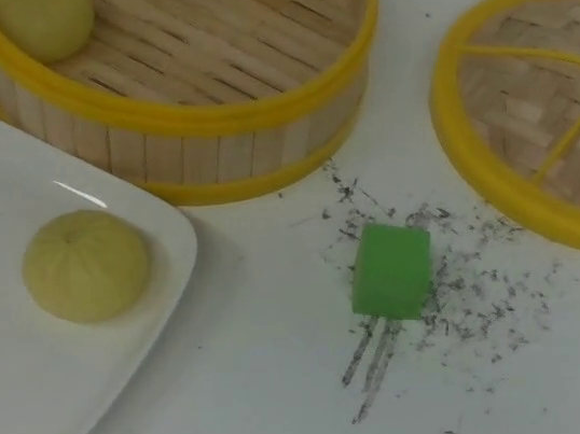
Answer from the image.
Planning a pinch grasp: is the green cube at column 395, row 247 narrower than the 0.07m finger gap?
yes
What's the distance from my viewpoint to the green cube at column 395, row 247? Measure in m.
It's roughly 0.493m from the lens.
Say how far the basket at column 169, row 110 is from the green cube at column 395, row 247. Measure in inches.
The distance is about 5.0in.
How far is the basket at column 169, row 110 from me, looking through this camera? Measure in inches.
18.7in, roughly.
